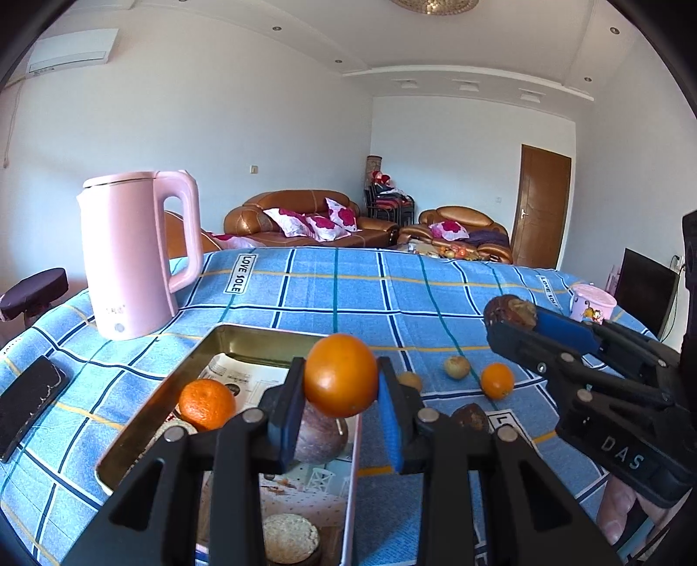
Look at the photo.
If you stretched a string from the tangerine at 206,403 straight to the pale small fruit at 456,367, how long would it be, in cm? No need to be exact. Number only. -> 24
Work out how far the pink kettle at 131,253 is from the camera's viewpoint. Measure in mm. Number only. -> 252
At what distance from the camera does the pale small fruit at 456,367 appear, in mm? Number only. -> 253
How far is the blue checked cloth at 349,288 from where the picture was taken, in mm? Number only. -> 409
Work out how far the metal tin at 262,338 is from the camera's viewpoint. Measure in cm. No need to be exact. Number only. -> 25
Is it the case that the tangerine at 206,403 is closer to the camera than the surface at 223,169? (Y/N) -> Y.
